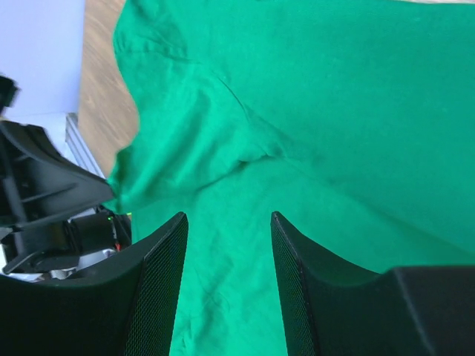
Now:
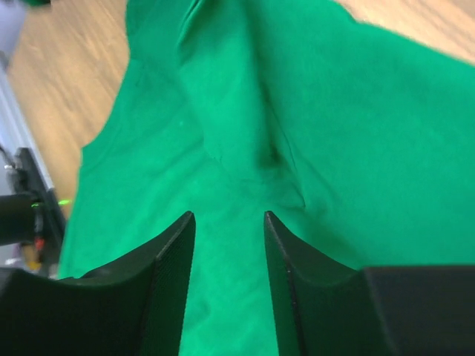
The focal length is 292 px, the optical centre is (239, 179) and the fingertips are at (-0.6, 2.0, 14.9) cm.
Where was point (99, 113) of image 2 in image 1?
[133, 133]
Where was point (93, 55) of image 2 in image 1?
[123, 92]
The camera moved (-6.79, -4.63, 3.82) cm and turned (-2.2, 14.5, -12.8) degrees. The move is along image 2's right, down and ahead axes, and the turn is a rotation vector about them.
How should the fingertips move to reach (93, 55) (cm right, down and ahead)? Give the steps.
In image 1: (123, 92)
Lens distortion: small
With the camera's turn undone = (123, 92) rotated by (2.2, -14.5, 12.8) degrees = (52, 30)
Parallax in x = 52 - 93 = -41 px
Pixels from centre = 52 - 239 = -187 px
Depth = (focal length * move right - pixels from centre * move ahead) / parallax = (292 * (-6.79) - (-187) * 3.82) / (-41) = (-1982.68 - (-714.34)) / (-41) = -1268.34 / (-41) = 30.9 cm
Right of the camera: about -15.6 cm
Down from the camera: about -13.3 cm
Offset = (right, down, depth) - fingertips = (-15.6, -13.3, 30.9) - (-0.6, 2.0, 14.9) = (-15.0, -15.3, 16.0) cm
Between the fingers? no
